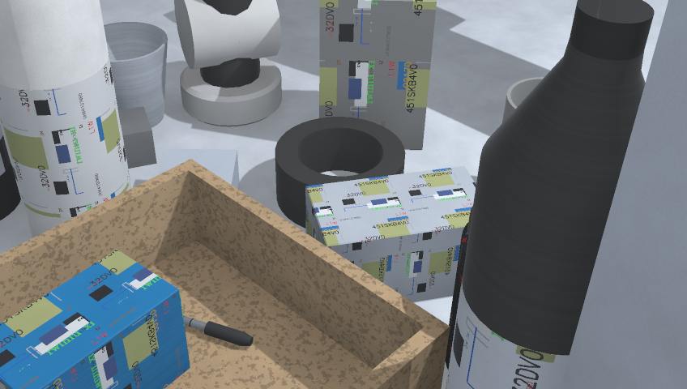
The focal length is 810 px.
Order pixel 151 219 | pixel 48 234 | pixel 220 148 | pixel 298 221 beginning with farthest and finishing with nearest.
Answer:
1. pixel 220 148
2. pixel 298 221
3. pixel 151 219
4. pixel 48 234

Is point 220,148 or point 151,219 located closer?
point 151,219

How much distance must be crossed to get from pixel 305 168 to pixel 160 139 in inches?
7.58

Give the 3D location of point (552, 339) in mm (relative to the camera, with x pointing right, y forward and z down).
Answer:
(98, 376, 67)

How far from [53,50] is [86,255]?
149 millimetres

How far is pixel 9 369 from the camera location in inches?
18.25

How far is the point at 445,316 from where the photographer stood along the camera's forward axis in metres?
0.616

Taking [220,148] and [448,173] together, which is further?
[220,148]

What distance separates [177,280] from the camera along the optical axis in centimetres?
63.6

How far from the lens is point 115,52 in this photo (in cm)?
82.5

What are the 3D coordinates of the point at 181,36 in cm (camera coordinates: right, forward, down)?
(-16.3, 81.5, -15.9)

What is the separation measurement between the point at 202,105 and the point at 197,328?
29.1 centimetres

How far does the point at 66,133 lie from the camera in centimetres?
59.4

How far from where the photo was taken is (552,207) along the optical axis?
1.108ft

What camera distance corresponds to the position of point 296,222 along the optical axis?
2.295 feet

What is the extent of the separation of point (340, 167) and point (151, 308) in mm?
300

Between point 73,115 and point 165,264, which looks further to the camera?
point 165,264

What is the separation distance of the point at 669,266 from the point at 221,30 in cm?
58.8

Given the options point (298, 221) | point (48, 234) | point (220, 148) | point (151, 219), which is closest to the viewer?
point (48, 234)

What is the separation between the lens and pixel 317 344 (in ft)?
1.922

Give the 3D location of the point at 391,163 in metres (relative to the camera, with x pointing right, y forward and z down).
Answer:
(0.041, 0.693, -0.027)

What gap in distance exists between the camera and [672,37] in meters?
0.230

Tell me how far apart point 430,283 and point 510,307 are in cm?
24.2
